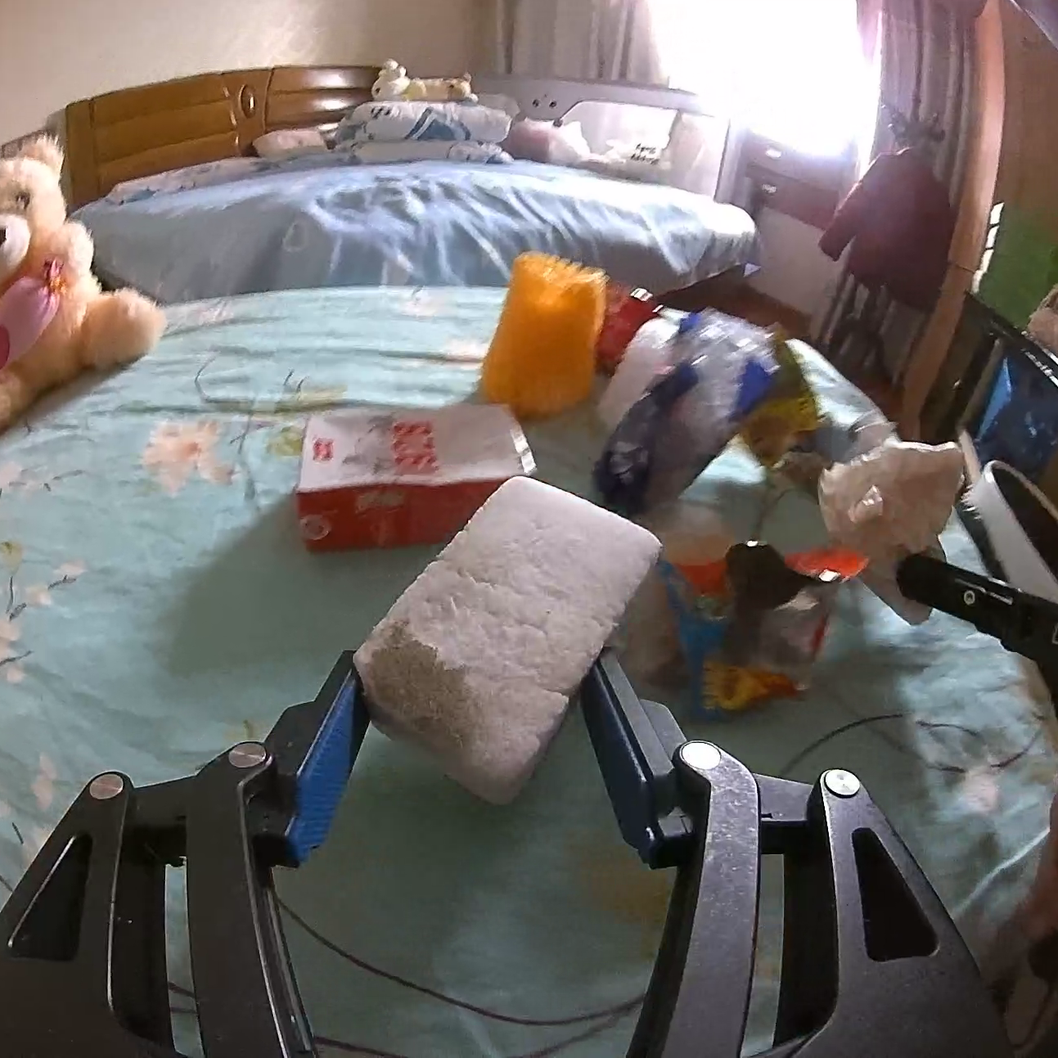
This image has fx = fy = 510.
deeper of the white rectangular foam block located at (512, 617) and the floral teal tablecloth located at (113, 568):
floral teal tablecloth
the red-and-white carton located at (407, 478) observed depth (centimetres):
17.6
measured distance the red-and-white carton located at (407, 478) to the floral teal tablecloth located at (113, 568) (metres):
0.130
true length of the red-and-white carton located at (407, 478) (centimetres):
8.4
